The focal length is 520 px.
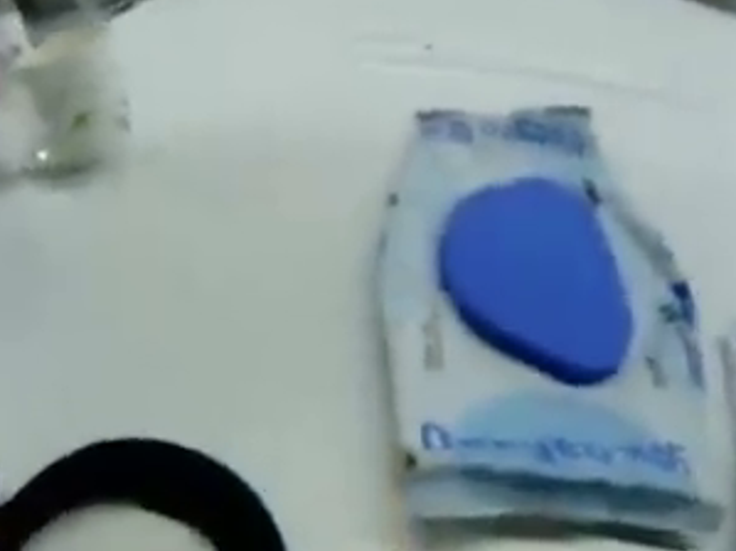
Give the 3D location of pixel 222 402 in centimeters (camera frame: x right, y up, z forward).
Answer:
(-4.8, -4.2, 16.6)

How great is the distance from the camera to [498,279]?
19.2cm

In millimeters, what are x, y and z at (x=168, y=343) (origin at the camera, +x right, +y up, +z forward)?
(-75, -25, 186)

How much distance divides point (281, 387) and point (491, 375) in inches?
2.75

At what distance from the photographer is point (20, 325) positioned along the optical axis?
19.6 centimetres

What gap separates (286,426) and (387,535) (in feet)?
0.158

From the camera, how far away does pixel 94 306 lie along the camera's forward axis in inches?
7.97

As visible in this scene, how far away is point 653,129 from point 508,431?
0.267m

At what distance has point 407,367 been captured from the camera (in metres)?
0.159

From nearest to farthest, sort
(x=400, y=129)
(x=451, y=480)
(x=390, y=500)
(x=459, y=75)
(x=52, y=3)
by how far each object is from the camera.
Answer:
(x=451, y=480)
(x=390, y=500)
(x=400, y=129)
(x=459, y=75)
(x=52, y=3)

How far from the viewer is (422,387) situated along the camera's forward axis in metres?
0.155

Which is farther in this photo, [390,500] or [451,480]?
[390,500]

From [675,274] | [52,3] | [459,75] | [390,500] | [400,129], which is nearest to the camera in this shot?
[390,500]

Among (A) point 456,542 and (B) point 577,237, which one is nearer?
(A) point 456,542

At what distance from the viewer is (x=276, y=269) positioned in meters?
0.213

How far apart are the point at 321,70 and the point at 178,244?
21.5cm

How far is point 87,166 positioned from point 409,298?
9.26 inches

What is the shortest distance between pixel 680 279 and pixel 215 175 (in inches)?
9.27

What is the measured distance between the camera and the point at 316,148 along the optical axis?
28.7 centimetres

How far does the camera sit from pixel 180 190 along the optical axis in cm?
26.4

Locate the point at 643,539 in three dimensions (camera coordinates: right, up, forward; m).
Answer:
(0.087, -0.073, 0.126)

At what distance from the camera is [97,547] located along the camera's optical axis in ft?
0.411

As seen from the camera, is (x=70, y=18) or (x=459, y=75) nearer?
(x=459, y=75)
